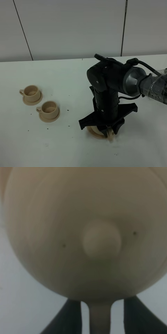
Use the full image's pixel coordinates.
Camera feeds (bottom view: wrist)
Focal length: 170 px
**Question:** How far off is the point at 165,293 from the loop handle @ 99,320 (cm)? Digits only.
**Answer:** 9.5

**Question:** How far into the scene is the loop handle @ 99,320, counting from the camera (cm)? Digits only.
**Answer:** 9.5

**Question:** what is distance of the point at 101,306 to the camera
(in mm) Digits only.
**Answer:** 91

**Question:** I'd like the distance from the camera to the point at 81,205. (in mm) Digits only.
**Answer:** 72

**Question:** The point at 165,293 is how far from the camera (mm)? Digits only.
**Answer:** 162

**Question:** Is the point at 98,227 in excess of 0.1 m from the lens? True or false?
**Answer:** False

